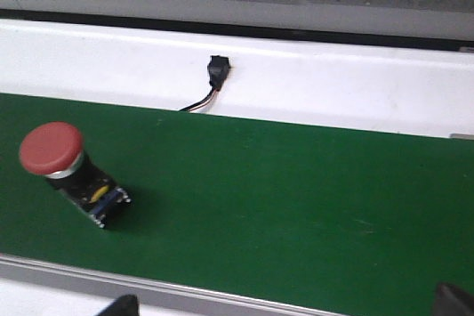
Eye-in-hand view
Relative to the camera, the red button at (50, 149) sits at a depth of 25.3 centimeters.
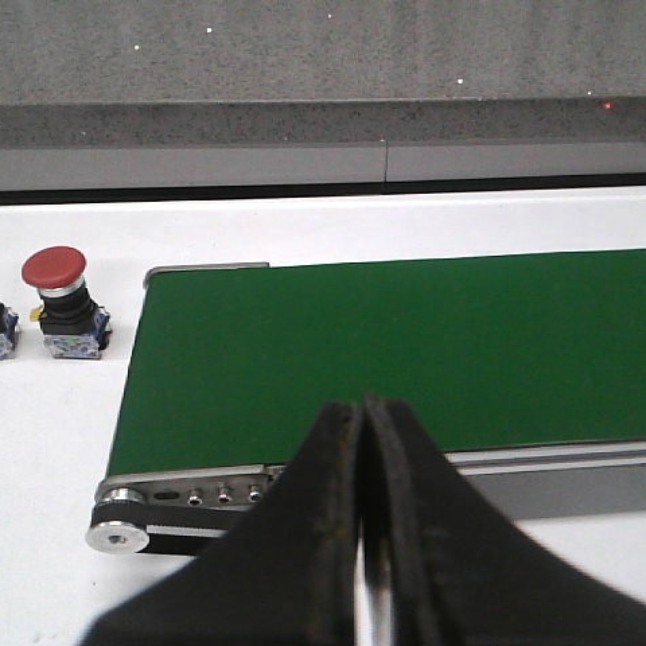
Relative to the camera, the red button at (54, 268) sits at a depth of 42.1 centimeters.
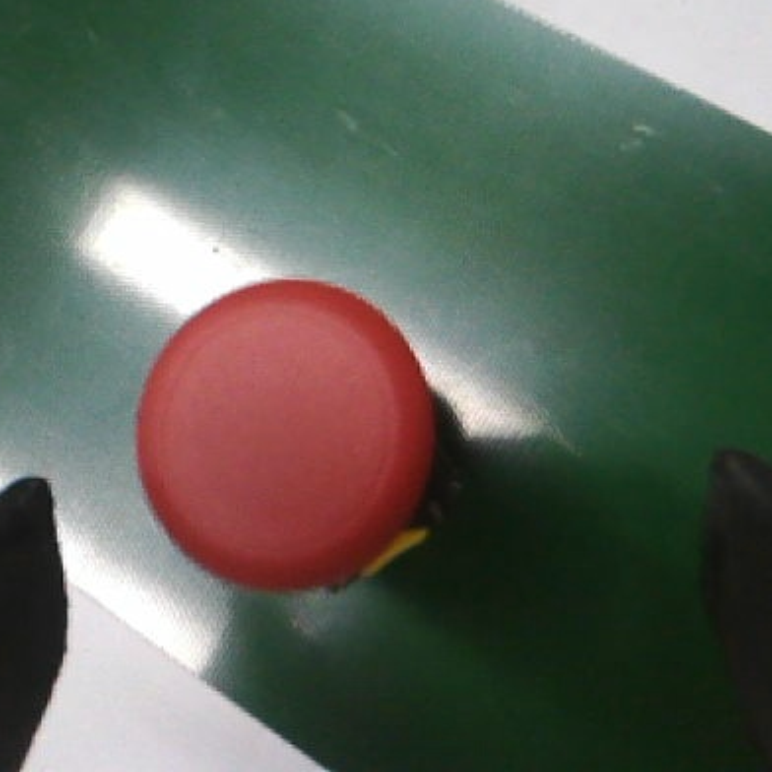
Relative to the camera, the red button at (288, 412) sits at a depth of 11.3 centimeters.
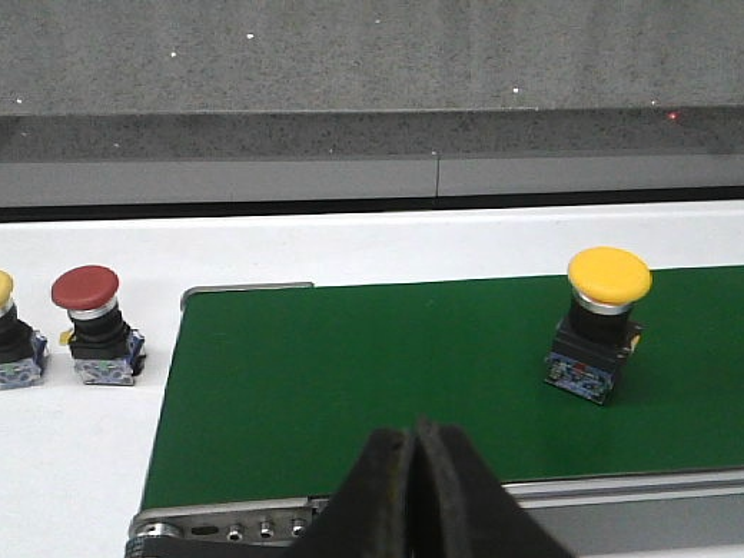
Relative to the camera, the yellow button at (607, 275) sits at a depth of 32.7 centimeters.
